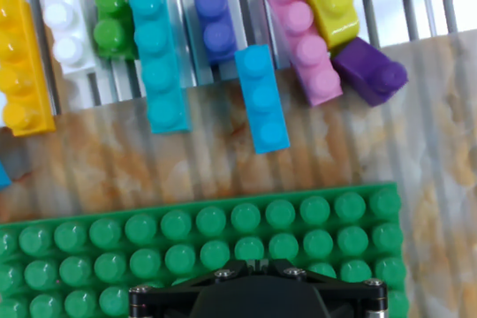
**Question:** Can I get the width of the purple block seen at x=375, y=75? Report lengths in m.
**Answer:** ~0.041 m

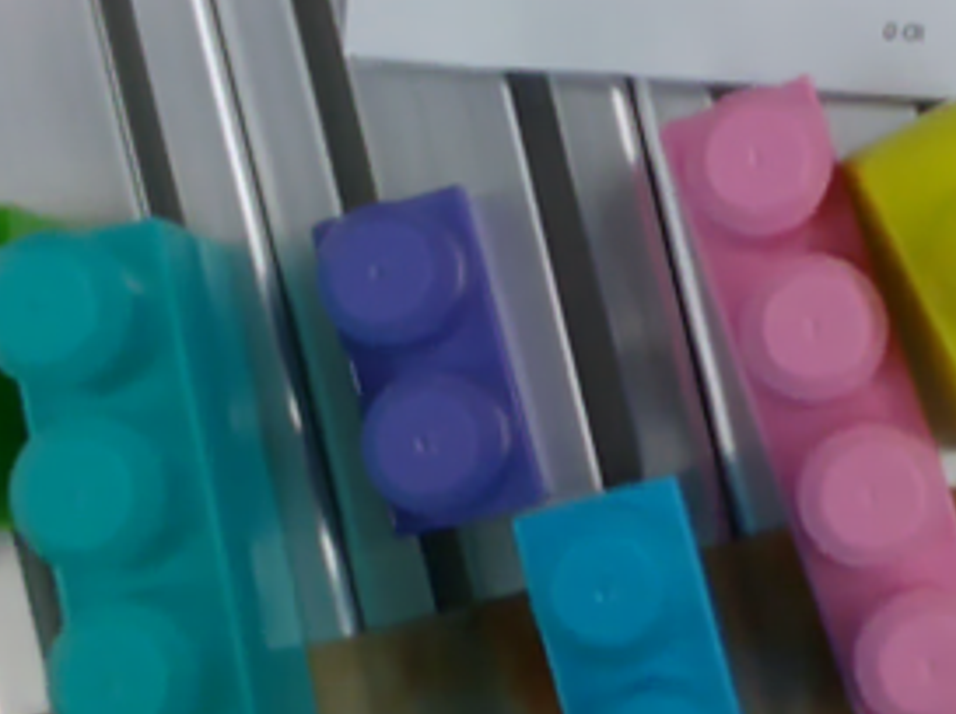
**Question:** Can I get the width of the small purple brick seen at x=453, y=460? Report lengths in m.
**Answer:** ~0.030 m

